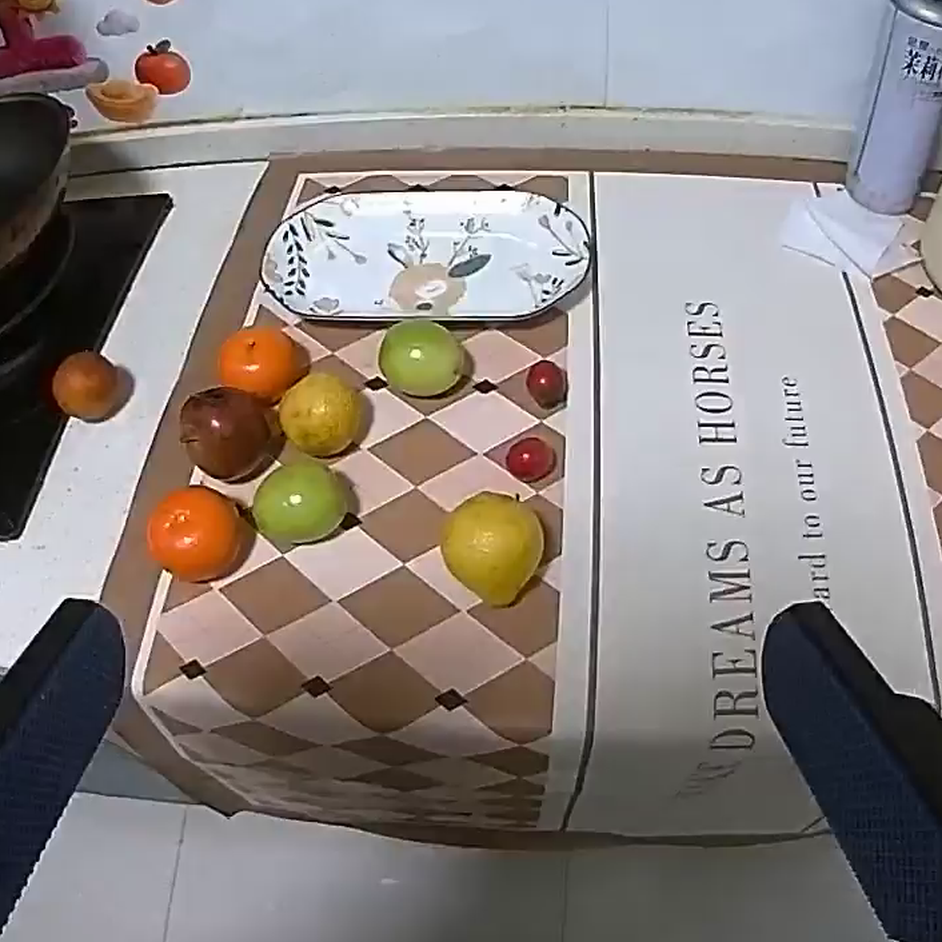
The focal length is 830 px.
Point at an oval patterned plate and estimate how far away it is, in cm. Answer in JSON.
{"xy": [431, 258], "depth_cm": 70.9}
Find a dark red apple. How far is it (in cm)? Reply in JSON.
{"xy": [226, 432], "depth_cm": 55.8}
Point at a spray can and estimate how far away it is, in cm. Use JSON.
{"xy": [913, 99], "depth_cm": 60.5}
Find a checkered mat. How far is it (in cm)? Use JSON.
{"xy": [339, 673], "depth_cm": 48.8}
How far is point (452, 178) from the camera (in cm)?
79.0
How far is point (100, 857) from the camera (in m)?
1.06
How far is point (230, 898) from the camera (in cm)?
102.1
